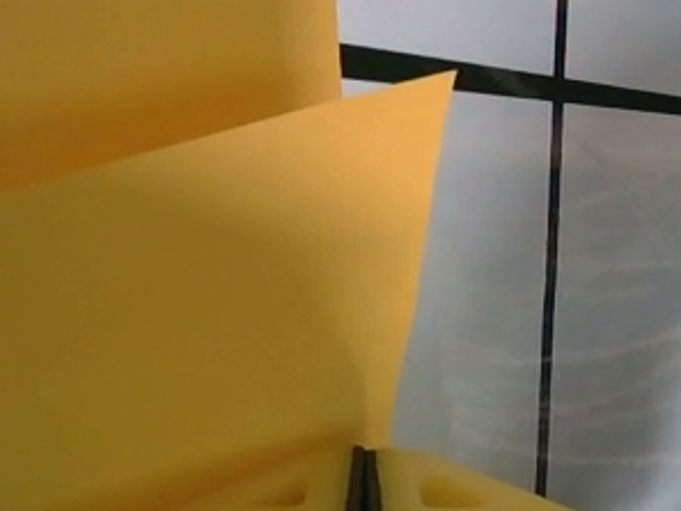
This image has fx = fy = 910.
**checking depth order, the spot at pixel (248, 489) or the spot at pixel (434, 60) nearer the camera?**
spot at pixel (248, 489)

**checking depth order, the spot at pixel (143, 44) or the spot at pixel (597, 296) nearer the camera?**
spot at pixel (143, 44)

**distance camera the spot at pixel (636, 402)
[m] Digits only.**
0.182

**Range to the spot at pixel (677, 88) (m)? Digits only.**
0.186

